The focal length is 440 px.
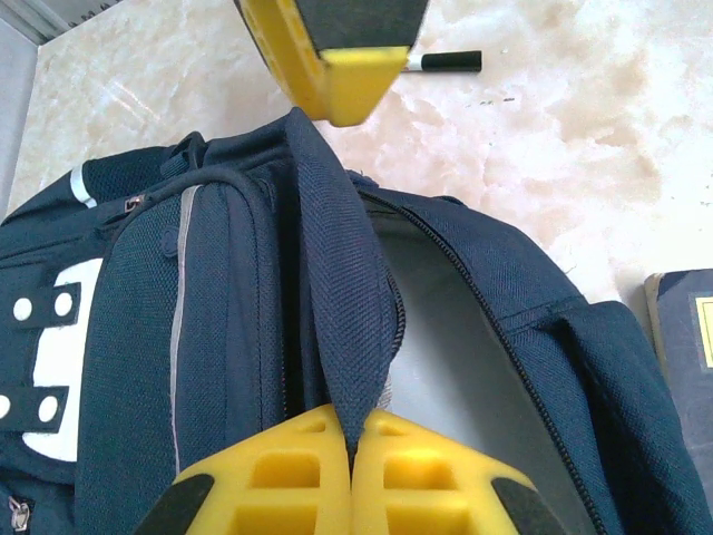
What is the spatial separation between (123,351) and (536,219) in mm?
220

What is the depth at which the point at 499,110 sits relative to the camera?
0.276 meters

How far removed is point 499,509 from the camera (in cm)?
5.7

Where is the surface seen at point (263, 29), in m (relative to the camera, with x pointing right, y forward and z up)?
(-0.038, 0.191, 0.106)

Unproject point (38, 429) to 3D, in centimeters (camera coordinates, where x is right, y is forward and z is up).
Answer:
(-16.3, 22.8, -8.3)

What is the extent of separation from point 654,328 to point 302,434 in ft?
0.636

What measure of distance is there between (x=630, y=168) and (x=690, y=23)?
0.097 metres

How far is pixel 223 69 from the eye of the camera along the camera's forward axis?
1.291ft

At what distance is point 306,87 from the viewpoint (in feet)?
0.674

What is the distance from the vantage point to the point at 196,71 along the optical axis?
407 mm

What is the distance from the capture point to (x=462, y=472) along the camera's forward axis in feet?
0.217

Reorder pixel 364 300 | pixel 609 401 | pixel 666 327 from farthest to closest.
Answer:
pixel 666 327, pixel 609 401, pixel 364 300

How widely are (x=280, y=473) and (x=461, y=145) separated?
0.249 m

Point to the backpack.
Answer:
(224, 313)

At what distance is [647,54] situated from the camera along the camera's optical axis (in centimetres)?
25.3

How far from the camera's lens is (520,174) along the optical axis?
0.844 ft

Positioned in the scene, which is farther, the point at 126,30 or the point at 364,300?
the point at 126,30

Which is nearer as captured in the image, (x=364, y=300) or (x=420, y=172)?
(x=364, y=300)
